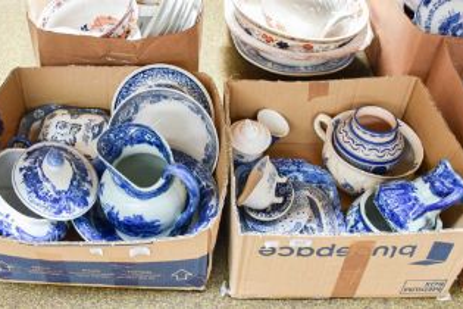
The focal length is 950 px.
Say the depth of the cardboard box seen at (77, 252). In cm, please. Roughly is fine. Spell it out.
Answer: one hundred eighty-five centimetres
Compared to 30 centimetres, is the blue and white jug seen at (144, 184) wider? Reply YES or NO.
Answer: NO
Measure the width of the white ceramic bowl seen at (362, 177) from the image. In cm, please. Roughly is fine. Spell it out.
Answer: twenty-one centimetres
